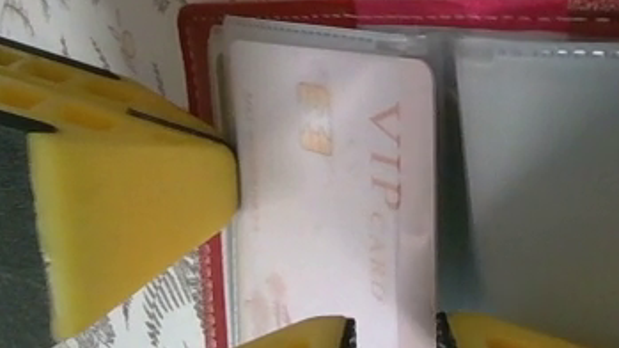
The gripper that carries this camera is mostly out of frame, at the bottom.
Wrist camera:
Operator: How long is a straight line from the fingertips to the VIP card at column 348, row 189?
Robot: ~0.9 inches
